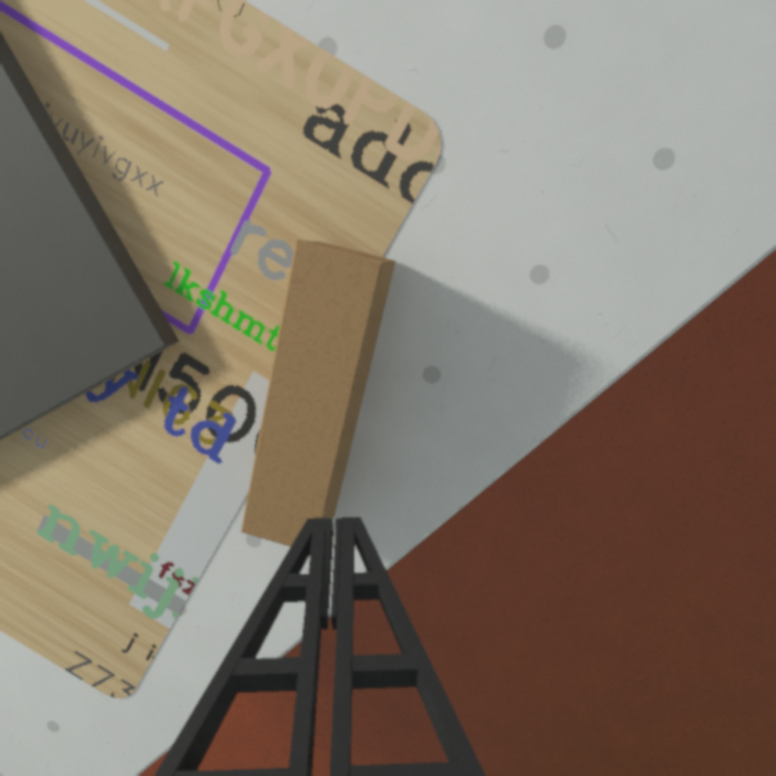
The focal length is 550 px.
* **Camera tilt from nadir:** 16°
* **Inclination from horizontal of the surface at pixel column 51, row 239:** 0°
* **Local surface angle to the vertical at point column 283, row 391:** 90°
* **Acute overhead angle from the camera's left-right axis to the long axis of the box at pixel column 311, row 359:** 76°
